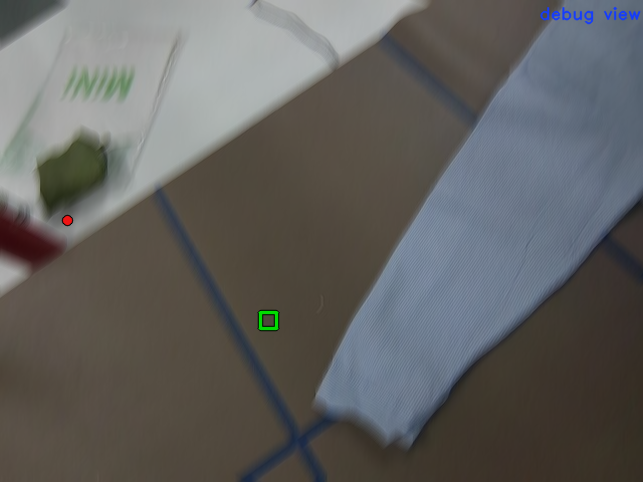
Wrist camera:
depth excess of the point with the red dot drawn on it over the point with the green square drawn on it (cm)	25.5
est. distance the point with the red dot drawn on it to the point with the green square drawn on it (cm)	47.8
